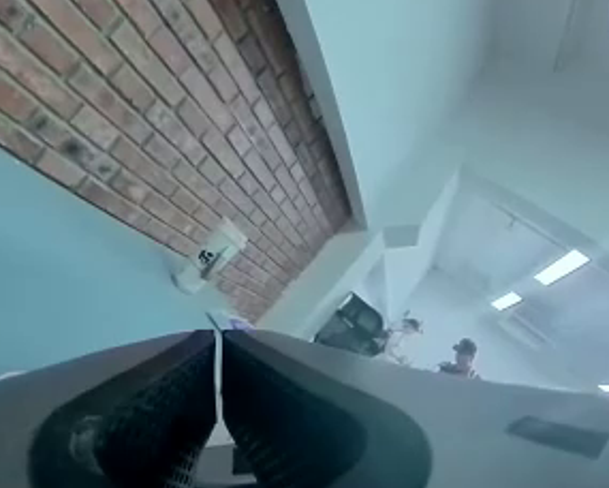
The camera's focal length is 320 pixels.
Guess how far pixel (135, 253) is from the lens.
Approximately 66.6 centimeters.

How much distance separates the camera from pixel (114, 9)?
I'd say 41.7 centimeters.

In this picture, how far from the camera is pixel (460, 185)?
The camera is 226.3 centimeters from pixel (460, 185).

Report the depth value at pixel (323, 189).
It's 151.0 centimeters away.

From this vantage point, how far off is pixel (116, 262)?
Roughly 53.7 centimeters.

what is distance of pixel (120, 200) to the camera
Around 69.7 centimeters.

